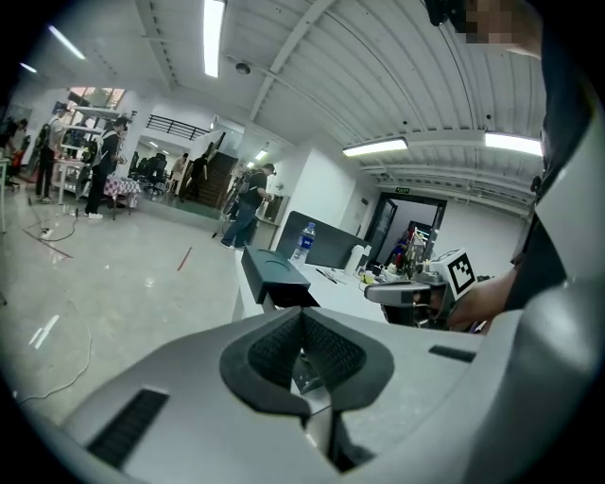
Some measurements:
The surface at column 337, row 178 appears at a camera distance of 3071 millimetres.
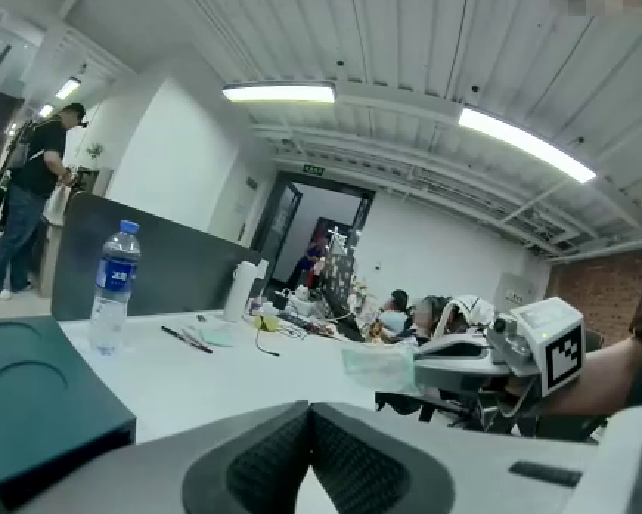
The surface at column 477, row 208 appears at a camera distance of 2964 millimetres.
